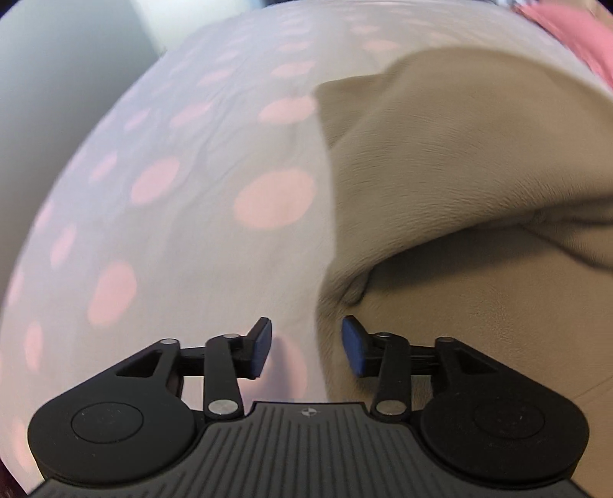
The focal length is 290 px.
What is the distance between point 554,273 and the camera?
15.9 cm

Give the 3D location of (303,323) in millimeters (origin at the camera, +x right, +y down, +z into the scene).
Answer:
(-5, 43, 183)

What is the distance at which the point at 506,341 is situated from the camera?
148mm

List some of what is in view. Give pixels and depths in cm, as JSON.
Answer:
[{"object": "bed", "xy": [172, 230], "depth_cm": 25.3}]

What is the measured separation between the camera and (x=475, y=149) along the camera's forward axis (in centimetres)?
14.4

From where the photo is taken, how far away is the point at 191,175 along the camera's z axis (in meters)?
0.295

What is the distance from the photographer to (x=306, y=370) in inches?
6.56

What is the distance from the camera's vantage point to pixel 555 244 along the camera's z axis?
168 mm

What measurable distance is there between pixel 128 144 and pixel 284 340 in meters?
0.447

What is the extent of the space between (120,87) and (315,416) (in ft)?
6.991

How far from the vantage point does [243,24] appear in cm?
74.4

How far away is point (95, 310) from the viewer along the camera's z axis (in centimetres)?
22.2

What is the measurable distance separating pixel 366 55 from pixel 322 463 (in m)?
0.538

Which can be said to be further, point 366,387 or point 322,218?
point 322,218

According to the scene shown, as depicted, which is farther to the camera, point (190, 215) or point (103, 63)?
point (103, 63)

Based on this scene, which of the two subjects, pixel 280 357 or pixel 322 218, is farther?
pixel 322 218

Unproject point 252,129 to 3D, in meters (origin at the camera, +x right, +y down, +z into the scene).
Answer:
(-0.071, -0.156, 0.319)

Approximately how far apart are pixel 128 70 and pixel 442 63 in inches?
84.13
